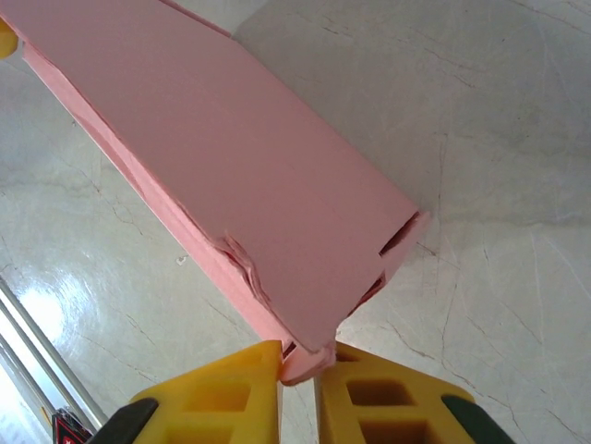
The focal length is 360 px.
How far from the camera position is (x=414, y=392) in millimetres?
65

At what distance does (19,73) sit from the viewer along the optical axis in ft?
0.952

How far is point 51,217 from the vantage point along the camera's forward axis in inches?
11.67

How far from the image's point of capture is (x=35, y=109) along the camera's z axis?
0.288m

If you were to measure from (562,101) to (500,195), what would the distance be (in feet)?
0.150

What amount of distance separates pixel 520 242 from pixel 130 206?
0.791ft

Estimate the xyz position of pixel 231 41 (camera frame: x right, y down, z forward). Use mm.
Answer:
(-34, -103, 205)

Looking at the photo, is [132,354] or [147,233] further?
[132,354]

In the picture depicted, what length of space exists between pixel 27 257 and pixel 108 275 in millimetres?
99

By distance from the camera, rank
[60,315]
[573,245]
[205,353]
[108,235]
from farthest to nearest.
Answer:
[60,315]
[108,235]
[205,353]
[573,245]

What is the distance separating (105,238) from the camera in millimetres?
273

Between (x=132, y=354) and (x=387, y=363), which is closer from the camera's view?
(x=387, y=363)

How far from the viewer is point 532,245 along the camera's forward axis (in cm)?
16.4

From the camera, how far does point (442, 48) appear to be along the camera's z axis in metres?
0.169

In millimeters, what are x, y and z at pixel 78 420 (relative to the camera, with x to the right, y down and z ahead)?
(-185, 172, 314)

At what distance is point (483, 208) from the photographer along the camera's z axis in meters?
0.170

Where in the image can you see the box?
(231, 166)

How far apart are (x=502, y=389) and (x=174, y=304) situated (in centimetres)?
20.3
